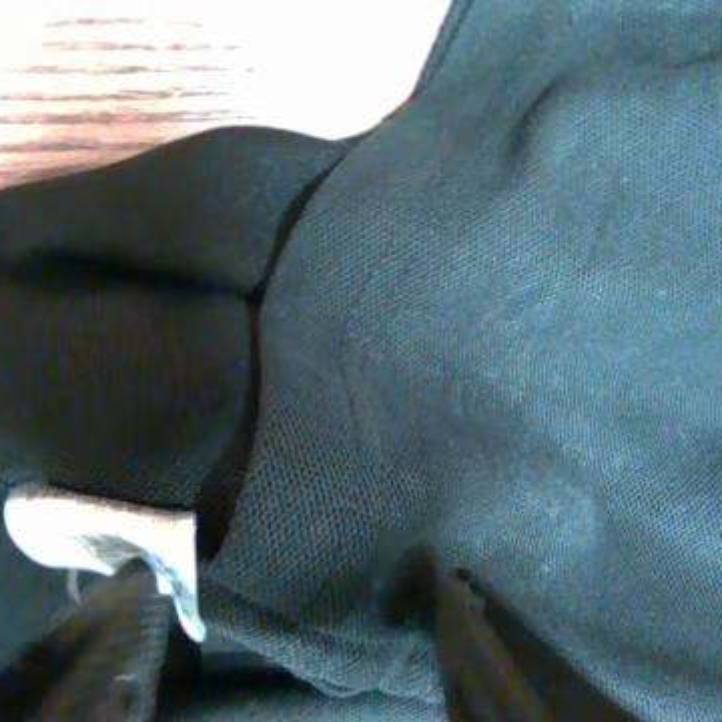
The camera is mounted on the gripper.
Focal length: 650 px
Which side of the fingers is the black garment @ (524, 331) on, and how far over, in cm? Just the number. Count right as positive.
4.5
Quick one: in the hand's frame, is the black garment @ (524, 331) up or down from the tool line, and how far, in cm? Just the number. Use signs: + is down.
-2.1
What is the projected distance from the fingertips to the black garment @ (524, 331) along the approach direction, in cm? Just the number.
4.7
